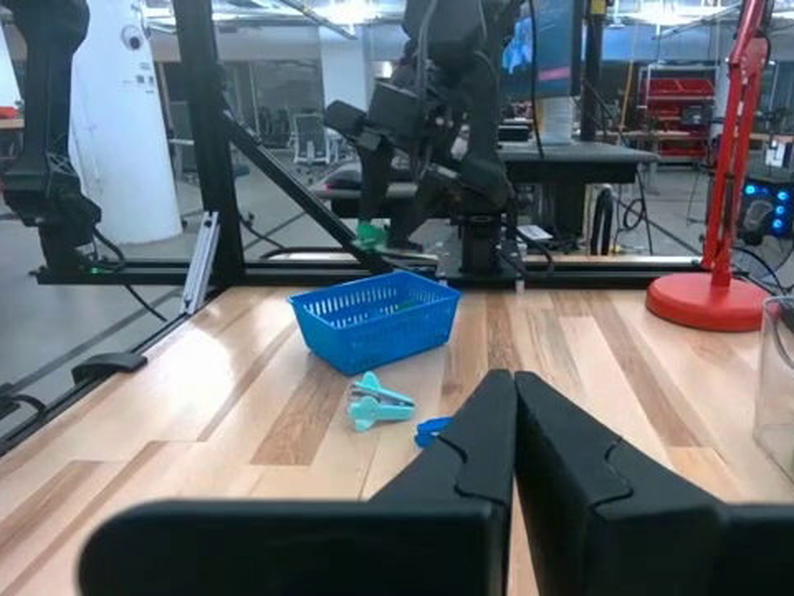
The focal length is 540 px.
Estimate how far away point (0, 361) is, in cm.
233.4
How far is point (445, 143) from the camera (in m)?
0.510
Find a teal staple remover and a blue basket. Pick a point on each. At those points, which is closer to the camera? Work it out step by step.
Teal staple remover: pixel (379, 404), depth ≈ 43.2 cm
Blue basket: pixel (374, 320), depth ≈ 50.0 cm
Compare the depths: 43.2 < 50.0
Closer to the camera: teal staple remover
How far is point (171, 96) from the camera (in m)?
3.840
